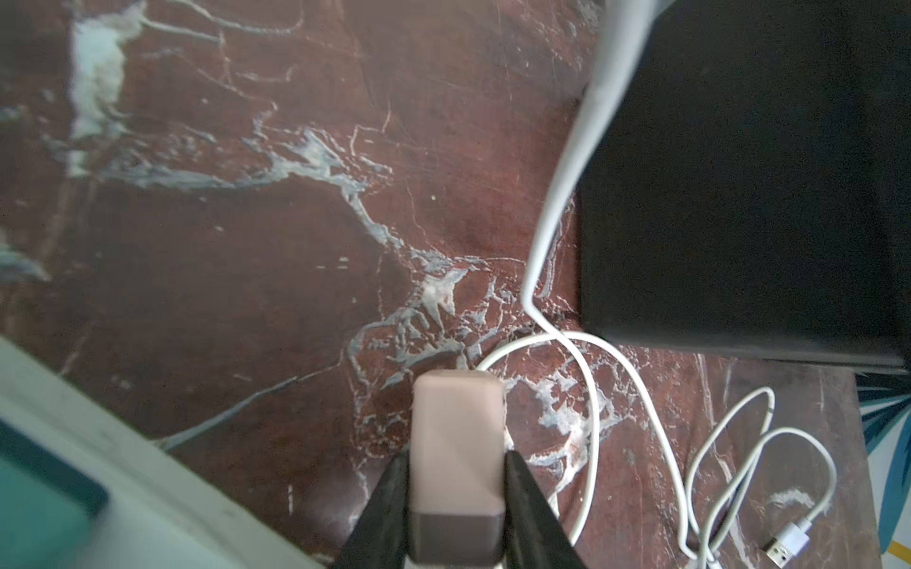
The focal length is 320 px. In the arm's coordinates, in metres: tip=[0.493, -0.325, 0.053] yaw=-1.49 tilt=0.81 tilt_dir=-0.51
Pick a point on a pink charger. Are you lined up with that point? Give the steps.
Pink charger: at (456, 443)
Spot straight below the gripper: (454, 463)
Error right in the picture ≈ -0.005 m
Error up in the picture ≈ 0.008 m
Picture right, in the arm's axes = (cos(yaw), sin(yaw)) = (cos(-1.49), sin(-1.49)) = (0.081, -0.997)
Picture up, in the arm's axes = (-sin(yaw), cos(yaw)) = (0.997, 0.081)
Move = error right * picture right + error up * picture up = -0.005 * (0.081, -0.997) + 0.008 * (0.997, 0.081) = (0.008, 0.006) m
New position = tip + move = (0.493, -0.325) + (0.008, 0.006) = (0.501, -0.319) m
Length of the move = sqrt(0.008^2 + 0.006^2) = 0.010 m
Lined up (within 0.02 m)? 0.010 < 0.02, so yes
